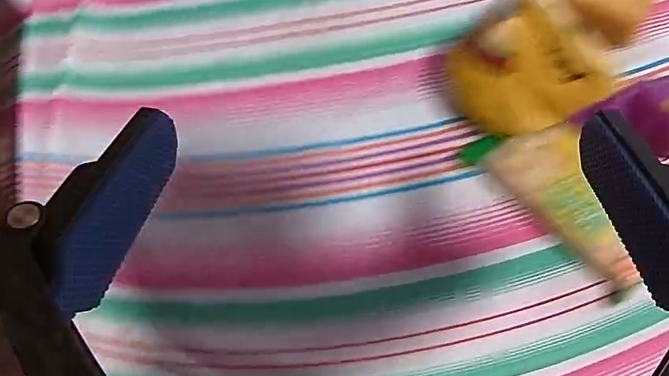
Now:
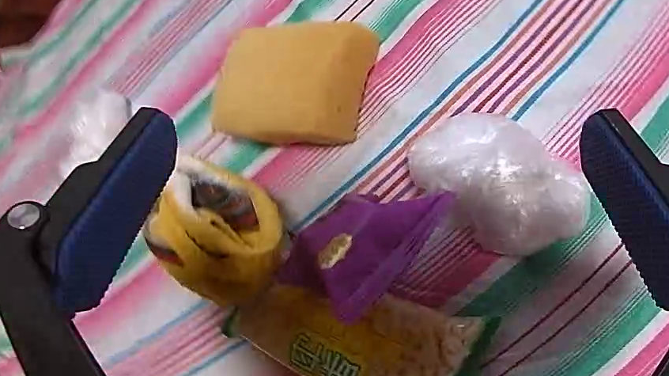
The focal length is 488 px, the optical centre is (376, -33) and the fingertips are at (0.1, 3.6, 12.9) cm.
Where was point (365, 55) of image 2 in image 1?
out of view
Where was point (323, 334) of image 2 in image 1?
[584, 185]
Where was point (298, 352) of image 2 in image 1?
[557, 194]
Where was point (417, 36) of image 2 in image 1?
out of view
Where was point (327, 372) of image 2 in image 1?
[576, 219]
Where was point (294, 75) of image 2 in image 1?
out of view
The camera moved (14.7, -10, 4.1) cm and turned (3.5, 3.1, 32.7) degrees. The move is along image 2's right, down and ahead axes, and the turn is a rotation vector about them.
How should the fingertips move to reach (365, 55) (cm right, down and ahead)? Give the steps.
Match in image 1: out of view, so can't triangulate
Depth ≈ 22.2 cm
Right of the camera = (x - centre x) × depth / focal length = (365 - 376) × 22.2 / 488 = -0.5 cm
Down from the camera = (y - centre y) × depth / focal length = (55 - (-33)) × 22.2 / 488 = 4.0 cm
Offset = (right, down, depth) - fingertips = (-0.5, 4.0, 22.2) - (0.1, 3.6, 12.9) = (-0.6, 0.4, 9.3) cm
Between the fingers? no
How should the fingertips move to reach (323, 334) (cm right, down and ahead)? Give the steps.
Match in image 1: (584, 185)
Lens distortion: too large to triangulate
Depth ≈ 14.9 cm
Right of the camera ≈ -2.1 cm
Down from the camera ≈ 14.2 cm
Offset = (right, down, depth) - fingertips = (-2.1, 14.2, 14.9) - (0.1, 3.6, 12.9) = (-2.2, 10.6, 2.0) cm
Between the fingers? no
